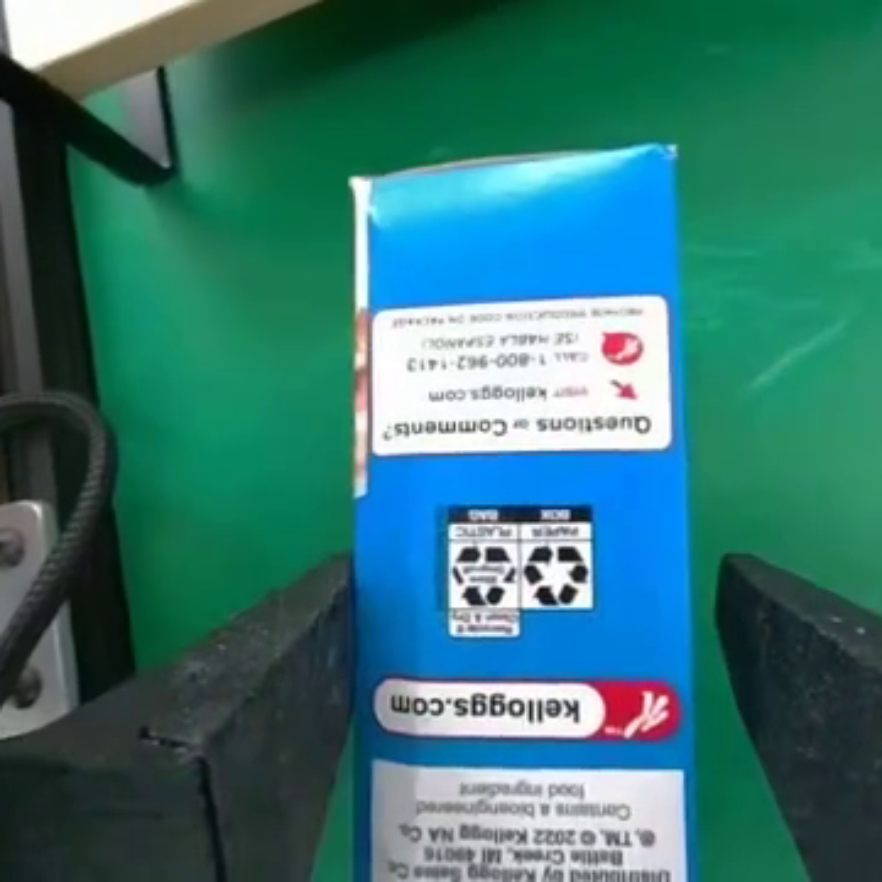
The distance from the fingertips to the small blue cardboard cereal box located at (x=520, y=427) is 29 mm.
